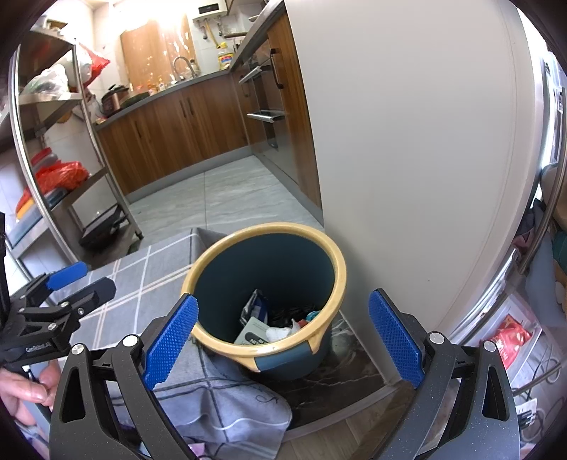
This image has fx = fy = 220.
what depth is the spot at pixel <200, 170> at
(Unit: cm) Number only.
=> 166.8
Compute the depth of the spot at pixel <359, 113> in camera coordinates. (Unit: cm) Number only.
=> 19.3
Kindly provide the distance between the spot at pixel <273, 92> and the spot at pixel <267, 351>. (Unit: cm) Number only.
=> 80.6
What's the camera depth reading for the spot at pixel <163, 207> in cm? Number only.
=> 129.0
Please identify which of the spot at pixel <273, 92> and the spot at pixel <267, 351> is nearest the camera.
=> spot at pixel <267, 351>
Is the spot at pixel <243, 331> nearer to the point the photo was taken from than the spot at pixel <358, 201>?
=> no
